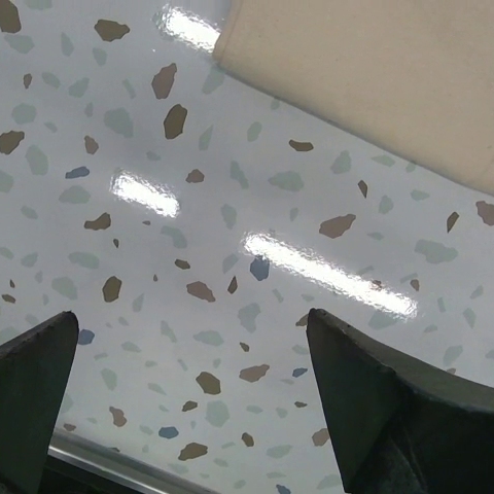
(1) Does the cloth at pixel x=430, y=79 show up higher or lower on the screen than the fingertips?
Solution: higher
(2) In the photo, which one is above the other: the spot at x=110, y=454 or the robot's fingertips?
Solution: the robot's fingertips
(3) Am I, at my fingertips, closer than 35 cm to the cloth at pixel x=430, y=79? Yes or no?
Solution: yes
